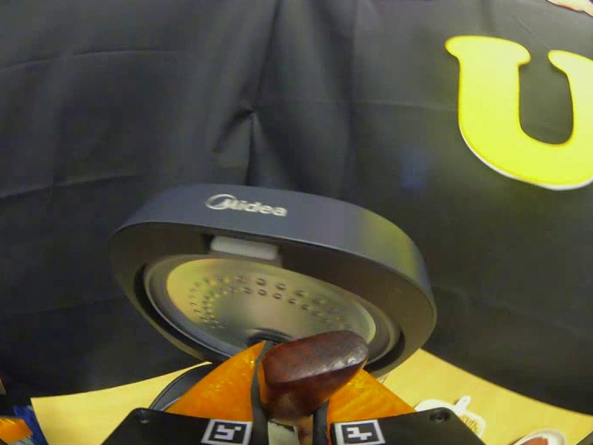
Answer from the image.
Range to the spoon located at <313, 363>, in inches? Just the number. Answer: 2.8
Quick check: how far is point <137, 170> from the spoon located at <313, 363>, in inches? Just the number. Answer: 31.4
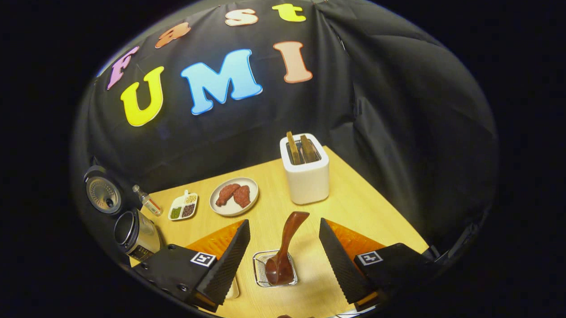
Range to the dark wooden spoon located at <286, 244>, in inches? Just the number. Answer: 8.3
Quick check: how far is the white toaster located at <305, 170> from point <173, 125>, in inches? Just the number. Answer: 26.7
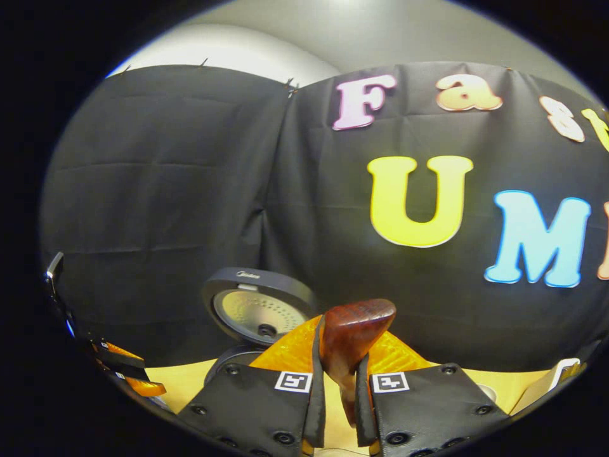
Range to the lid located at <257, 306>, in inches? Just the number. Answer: 17.8
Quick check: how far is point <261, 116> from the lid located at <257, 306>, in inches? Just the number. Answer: 44.4
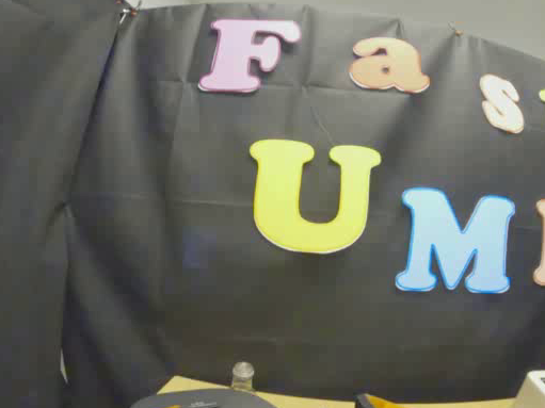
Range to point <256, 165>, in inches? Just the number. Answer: 37.5
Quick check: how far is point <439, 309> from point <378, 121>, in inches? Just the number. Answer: 24.5
